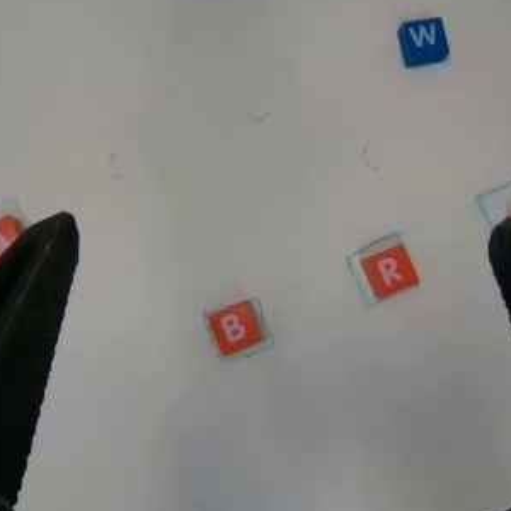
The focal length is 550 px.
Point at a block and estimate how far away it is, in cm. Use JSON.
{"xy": [423, 36], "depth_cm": 40.1}
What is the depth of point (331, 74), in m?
0.411
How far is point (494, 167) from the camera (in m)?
0.408
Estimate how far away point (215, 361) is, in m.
0.382
